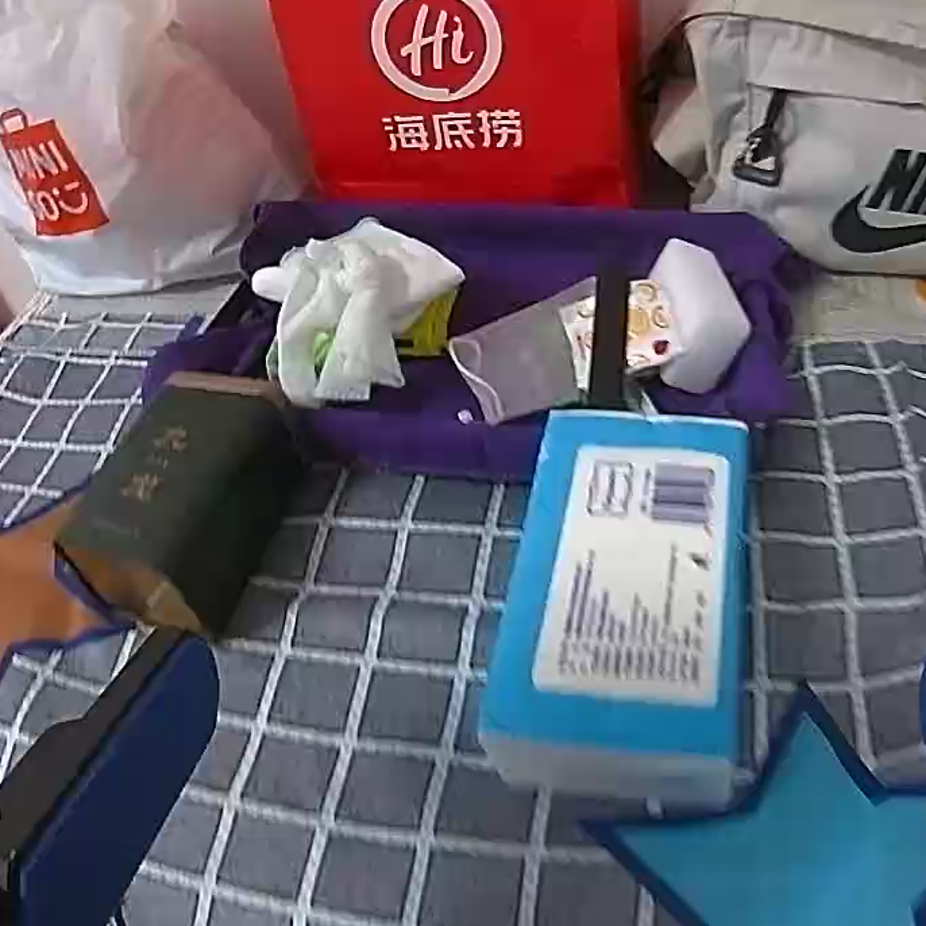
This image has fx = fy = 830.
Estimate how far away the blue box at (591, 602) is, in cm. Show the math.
Actual span ≈ 8.9 cm
Endpoints: (508, 595), (746, 615)
Apparent span = sqrt((746 - 508)^2 + (615 - 595)^2) = 239 px
Distance from the camera = focal length * actual span / apparent span = 830 * 8.9 / 239 = 30.9 cm
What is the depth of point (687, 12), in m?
0.491
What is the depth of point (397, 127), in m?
0.535
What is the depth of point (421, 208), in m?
0.564
